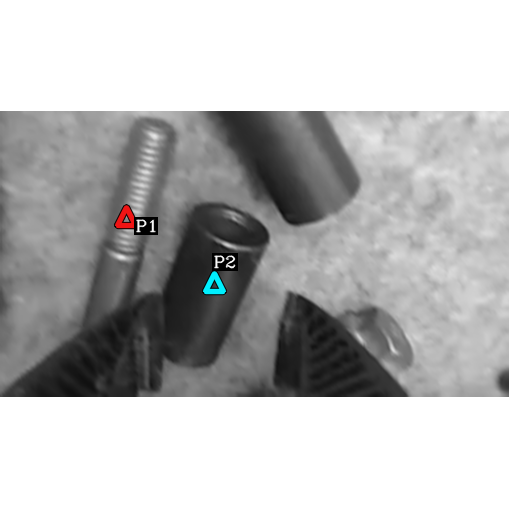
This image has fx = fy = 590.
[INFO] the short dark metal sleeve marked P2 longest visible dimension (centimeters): 3.8
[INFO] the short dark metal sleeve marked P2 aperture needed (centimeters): 1.7
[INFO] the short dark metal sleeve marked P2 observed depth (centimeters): 12.5
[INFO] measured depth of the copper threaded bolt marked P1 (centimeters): 12.7
